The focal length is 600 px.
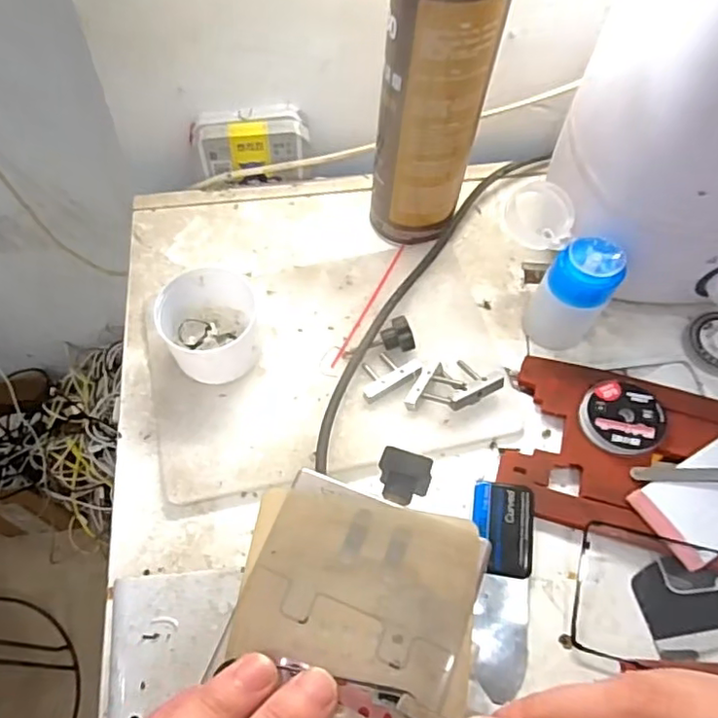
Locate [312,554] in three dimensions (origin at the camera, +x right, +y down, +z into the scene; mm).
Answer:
(-18, 71, 210)

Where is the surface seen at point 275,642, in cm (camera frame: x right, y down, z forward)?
(-2.9, 9.6, 19.2)

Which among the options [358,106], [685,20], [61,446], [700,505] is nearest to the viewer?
[685,20]

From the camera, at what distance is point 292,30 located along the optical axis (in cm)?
44.3

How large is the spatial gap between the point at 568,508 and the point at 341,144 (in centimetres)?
33.1

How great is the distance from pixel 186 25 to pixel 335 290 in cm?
21.1

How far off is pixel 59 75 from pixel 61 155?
0.296 ft

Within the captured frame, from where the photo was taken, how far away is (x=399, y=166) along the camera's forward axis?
422 millimetres

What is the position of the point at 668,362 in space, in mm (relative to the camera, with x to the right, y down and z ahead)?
(205, 5, 438)

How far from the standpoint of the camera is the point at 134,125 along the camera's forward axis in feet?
1.552

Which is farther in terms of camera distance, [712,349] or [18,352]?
[18,352]

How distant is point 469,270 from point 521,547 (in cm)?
20.9

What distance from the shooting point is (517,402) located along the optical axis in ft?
1.361

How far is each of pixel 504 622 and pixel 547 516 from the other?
7.1 cm

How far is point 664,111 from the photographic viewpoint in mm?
338

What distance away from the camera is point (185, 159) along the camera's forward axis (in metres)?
0.500

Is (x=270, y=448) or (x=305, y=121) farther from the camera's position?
(x=305, y=121)

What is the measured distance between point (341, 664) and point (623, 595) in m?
0.230

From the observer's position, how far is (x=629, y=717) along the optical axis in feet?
0.525

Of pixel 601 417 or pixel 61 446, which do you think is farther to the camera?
pixel 61 446

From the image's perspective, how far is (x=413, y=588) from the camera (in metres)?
0.207

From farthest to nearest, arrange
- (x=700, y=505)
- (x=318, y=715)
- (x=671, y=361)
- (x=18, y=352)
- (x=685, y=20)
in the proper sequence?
(x=18, y=352) > (x=671, y=361) > (x=700, y=505) > (x=685, y=20) > (x=318, y=715)

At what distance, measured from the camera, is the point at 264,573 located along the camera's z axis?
0.205m
